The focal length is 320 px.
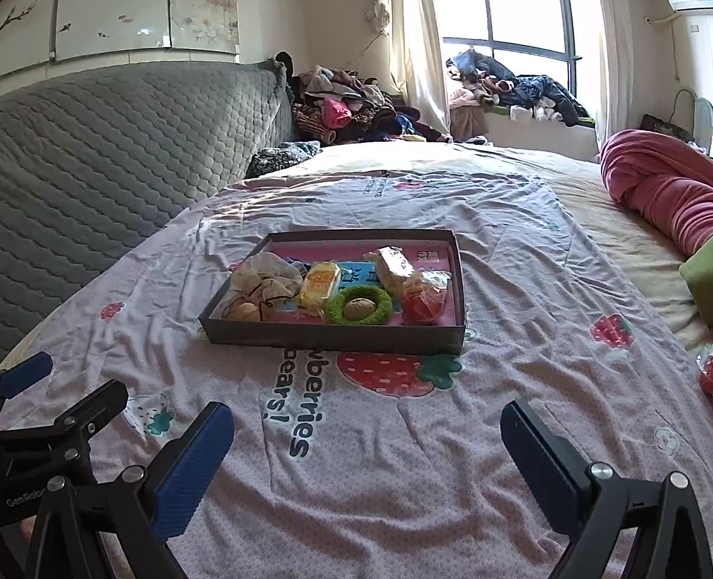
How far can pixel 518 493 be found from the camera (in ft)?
0.549

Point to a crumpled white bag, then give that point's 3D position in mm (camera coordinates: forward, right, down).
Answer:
(265,276), at (377, -110, -16)

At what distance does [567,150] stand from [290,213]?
2696 millimetres

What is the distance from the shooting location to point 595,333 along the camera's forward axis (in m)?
0.289

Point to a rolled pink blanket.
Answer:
(675, 195)

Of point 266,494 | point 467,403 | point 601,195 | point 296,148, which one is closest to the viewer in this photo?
point 266,494

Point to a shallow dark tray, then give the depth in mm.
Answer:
(336, 337), 323 mm

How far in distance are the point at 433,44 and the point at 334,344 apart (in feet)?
8.572

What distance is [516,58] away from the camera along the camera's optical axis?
92.06 inches

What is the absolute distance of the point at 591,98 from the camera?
1.965 meters

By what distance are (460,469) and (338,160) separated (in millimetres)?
1250

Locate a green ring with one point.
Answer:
(358,307)

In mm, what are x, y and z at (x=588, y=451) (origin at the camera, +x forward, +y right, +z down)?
(178, 180, 123)

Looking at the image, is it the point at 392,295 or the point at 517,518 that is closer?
the point at 517,518

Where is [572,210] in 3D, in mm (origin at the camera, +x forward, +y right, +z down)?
(612, 501, -194)

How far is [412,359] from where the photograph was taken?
307 millimetres

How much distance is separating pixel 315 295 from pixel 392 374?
133 millimetres

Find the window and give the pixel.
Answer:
(525, 10)

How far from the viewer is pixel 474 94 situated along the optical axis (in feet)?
7.133

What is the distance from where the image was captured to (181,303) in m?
0.437

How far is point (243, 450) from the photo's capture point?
229 millimetres

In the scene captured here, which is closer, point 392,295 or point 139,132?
point 392,295
